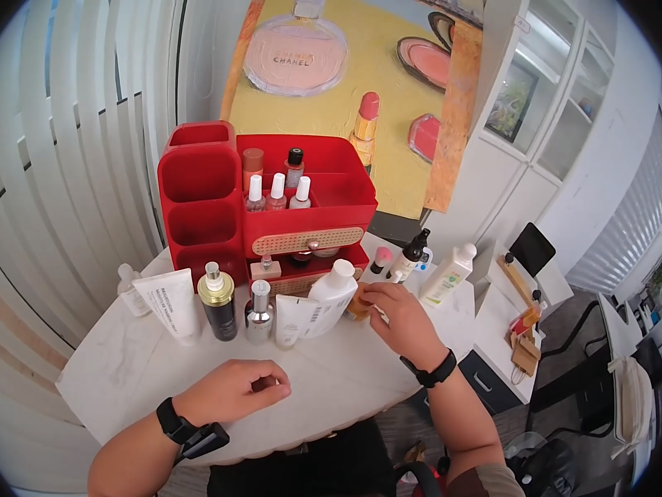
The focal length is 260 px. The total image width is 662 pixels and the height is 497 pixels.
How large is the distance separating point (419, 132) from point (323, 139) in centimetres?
60.7

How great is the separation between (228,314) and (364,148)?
2.541 feet

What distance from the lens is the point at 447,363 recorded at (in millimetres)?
318

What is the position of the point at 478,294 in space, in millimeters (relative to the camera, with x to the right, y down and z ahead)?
(701, 212, 1041)

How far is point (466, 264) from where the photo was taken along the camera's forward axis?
450mm

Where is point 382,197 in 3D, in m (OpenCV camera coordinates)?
(0.197, -0.193, 0.940)

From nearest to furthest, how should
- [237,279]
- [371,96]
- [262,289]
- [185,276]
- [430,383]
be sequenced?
[185,276] < [262,289] < [430,383] < [237,279] < [371,96]

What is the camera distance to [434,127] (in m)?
0.897

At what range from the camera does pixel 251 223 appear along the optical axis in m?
0.347

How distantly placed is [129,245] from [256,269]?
22.73 inches

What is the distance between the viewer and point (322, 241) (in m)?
0.420

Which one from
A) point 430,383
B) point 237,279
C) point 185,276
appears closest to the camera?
point 185,276

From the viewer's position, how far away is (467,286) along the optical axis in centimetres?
61.7

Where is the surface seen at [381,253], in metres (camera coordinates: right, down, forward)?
(0.104, 0.010, 0.522)

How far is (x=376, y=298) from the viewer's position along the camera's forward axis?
1.265 feet

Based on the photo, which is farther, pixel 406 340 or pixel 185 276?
pixel 406 340

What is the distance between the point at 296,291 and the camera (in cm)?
42.9

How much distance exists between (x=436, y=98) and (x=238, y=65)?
799 mm

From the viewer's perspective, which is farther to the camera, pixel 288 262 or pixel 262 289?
pixel 288 262

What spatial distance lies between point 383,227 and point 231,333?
68.4cm

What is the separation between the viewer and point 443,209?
1.090 metres

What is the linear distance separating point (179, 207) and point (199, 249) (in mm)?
84

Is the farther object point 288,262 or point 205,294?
point 288,262
